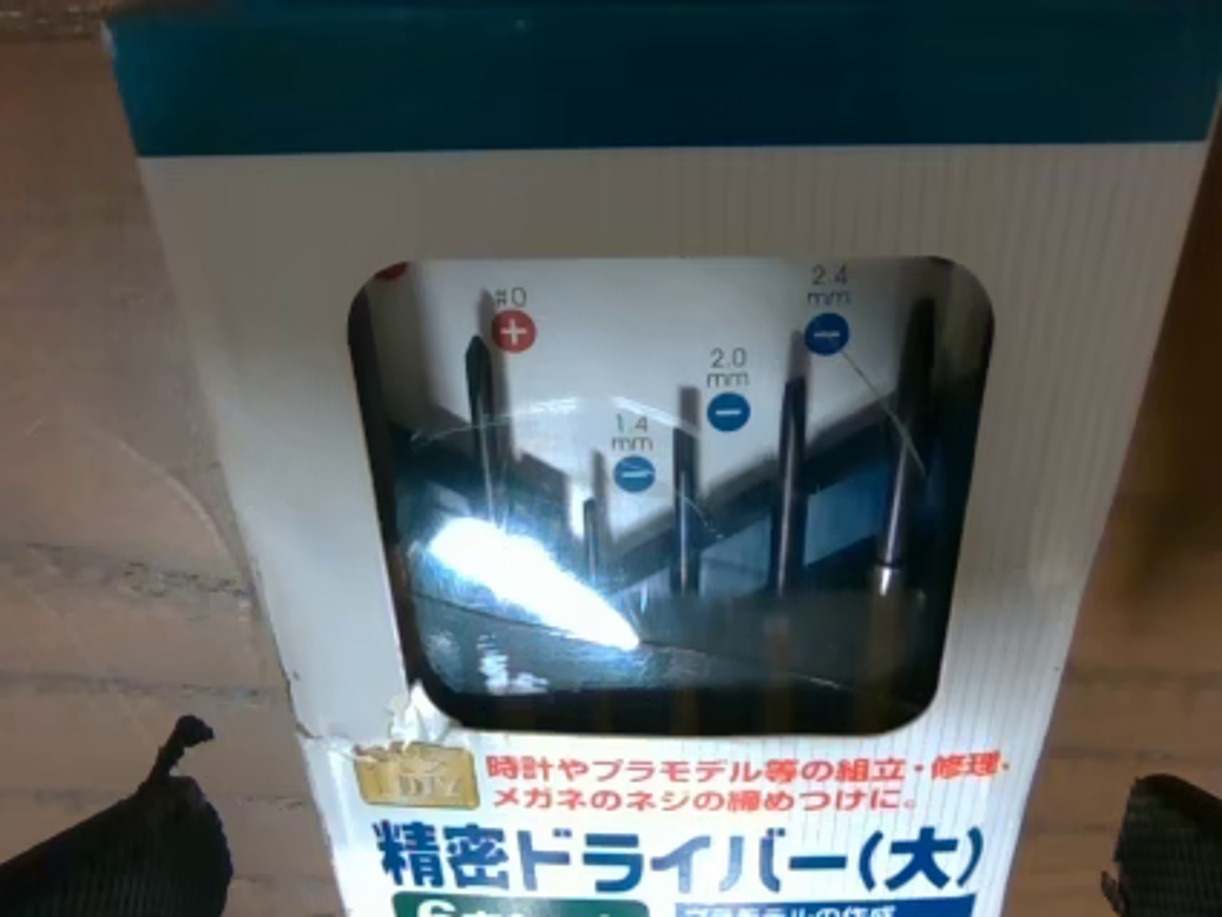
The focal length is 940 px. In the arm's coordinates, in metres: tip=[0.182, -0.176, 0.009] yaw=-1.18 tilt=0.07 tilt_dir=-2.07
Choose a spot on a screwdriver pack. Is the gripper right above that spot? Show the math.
Screwdriver pack: pixel (674, 283)
Going straight down, the gripper lands at: (658, 844)
Offset right in the picture ≈ 0.002 m
Offset up in the picture ≈ 0.054 m
Picture right, in the arm's axes = (cos(yaw), sin(yaw)) = (cos(-1.18), sin(-1.18)) = (0.381, -0.925)
Picture up, in the arm's axes = (-sin(yaw), cos(yaw)) = (0.925, 0.381)
Move = offset right · picture right + offset up · picture up = 0.002 · (0.381, -0.925) + 0.054 · (0.925, 0.381) = (0.051, 0.019) m
Goal = tip + move = (0.182, -0.176) + (0.051, 0.019) = (0.233, -0.157) m
Length of the move = √(0.051² + 0.019²) = 0.054 m
Lined up (within 0.02 m)? 0.054 ≥ 0.02, so no
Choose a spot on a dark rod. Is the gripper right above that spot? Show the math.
Dark rod: pixel (795, 504)
Going straight down, the gripper lands at: (658, 844)
Offset right in the picture ≈ 0.013 m
Offset up in the picture ≈ 0.035 m
Picture right, in the arm's axes = (cos(yaw), sin(yaw)) = (cos(-1.18), sin(-1.18)) = (0.381, -0.925)
Picture up, in the arm's axes = (-sin(yaw), cos(yaw)) = (0.925, 0.381)
Move = offset right · picture right + offset up · picture up = 0.013 · (0.381, -0.925) + 0.035 · (0.925, 0.381) = (0.037, 0.001) m
Goal = tip + move = (0.182, -0.176) + (0.037, 0.001) = (0.219, -0.175) m
Length of the move = √(0.037² + 0.001²) = 0.037 m
Lined up (within 0.02 m)? 0.037 ≥ 0.02, so no
